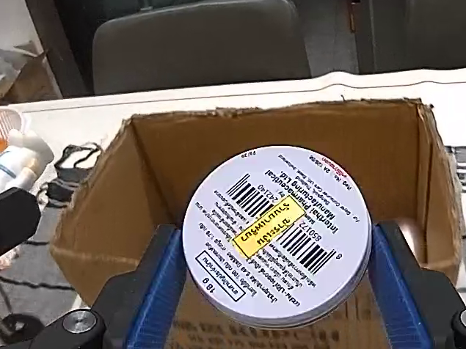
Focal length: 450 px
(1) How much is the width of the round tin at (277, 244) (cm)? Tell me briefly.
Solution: The real width of the round tin at (277, 244) is roughly 4.7 cm.
